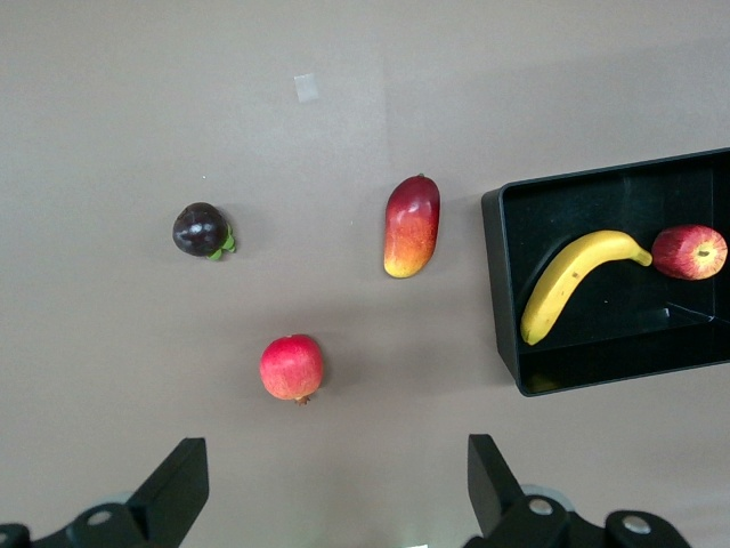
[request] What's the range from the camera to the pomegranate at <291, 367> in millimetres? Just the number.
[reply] 522
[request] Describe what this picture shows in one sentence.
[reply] Seen from above a two-fingered gripper, a mango, a pomegranate and a dark purple fruit lie on a plain light surface beside a black tray holding a banana and an apple.
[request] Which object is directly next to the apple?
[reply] The banana
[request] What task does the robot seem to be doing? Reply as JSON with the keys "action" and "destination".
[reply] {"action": "collecting fruit", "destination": "black tray"}
